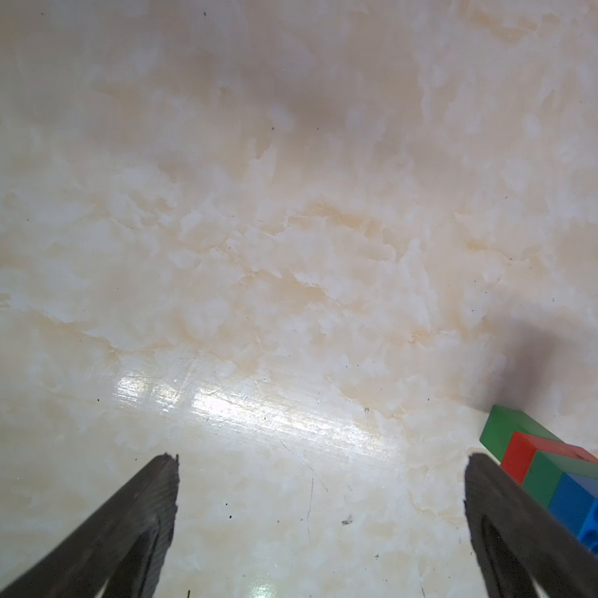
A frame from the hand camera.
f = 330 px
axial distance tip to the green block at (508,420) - 12.2 centimeters
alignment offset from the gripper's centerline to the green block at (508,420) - right by 14.6 centimeters; down by 10.9 centimeters
